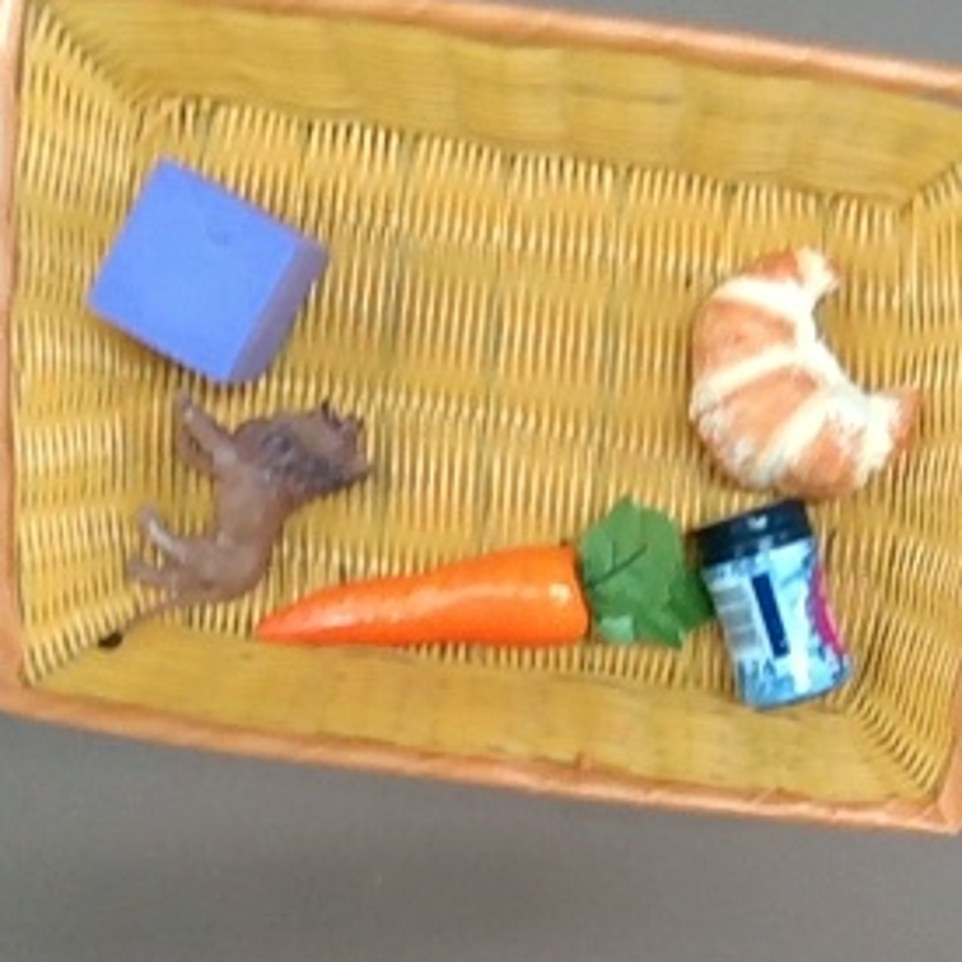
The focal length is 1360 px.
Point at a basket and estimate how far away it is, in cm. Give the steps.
Pixel: (526, 183)
Opposite edges: (441, 776), (533, 9)
Apparent size = √((533 - 441)² + (776 - 9)²) = 772 px
Real size ≈ 28.3 cm
Depth = focal length · real size / apparent size = 1360 · 28.3 / 772 = 49.9 cm
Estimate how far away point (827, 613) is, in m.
0.54
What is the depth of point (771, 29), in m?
0.54
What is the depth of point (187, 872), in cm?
59.7
